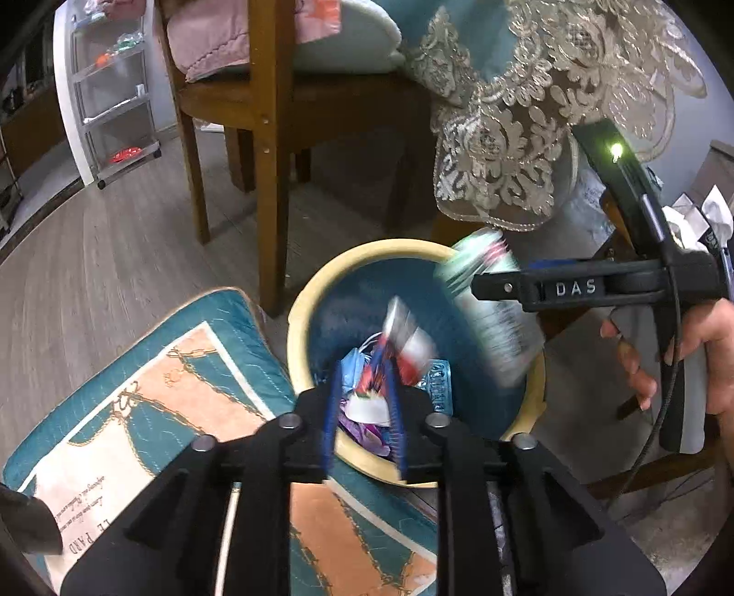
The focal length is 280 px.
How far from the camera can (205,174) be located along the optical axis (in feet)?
2.69

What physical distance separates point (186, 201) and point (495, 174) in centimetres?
86.4

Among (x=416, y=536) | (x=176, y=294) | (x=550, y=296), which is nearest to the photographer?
(x=550, y=296)

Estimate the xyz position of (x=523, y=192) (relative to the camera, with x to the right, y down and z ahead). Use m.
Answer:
(0.173, -0.117, 0.255)

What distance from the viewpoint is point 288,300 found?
1.884 feet

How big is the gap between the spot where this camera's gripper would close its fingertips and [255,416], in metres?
0.14

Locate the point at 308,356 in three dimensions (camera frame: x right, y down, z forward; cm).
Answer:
(-4.7, 4.8, 23.4)

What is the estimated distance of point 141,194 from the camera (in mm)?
737

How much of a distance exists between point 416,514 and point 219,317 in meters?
0.27

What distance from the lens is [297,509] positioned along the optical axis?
177 mm

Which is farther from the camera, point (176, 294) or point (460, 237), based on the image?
point (176, 294)

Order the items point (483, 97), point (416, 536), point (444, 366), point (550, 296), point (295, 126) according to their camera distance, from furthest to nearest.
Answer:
point (444, 366) → point (295, 126) → point (483, 97) → point (416, 536) → point (550, 296)

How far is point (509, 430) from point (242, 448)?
23.6 cm

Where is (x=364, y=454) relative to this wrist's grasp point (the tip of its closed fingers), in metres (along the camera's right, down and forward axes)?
(0.001, 0.078, 0.056)

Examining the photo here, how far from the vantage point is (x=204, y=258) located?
0.61 metres

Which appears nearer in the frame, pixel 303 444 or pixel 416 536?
pixel 303 444

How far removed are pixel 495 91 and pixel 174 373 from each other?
41.2 centimetres

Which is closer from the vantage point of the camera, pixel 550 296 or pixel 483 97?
pixel 550 296

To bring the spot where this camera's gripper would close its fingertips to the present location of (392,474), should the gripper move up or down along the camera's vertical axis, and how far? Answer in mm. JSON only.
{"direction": "down", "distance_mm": 93}

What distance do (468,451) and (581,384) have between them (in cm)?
74.0

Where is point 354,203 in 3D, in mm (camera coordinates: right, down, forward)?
(-26, -283, 793)

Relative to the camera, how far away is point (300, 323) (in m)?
0.24

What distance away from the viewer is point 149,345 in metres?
0.23

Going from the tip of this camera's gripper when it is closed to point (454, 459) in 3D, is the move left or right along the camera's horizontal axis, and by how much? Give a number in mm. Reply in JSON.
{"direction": "right", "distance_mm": 23}

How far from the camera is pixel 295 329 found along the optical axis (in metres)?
0.24

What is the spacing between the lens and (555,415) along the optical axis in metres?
0.49

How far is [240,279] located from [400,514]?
552 millimetres
